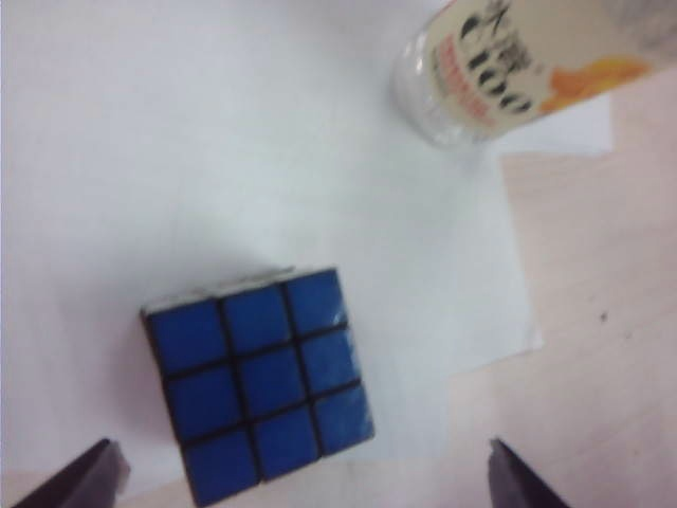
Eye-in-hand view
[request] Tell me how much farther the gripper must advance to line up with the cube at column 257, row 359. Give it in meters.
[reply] Around 0.042 meters.
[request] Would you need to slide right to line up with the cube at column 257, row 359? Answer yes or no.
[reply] No.
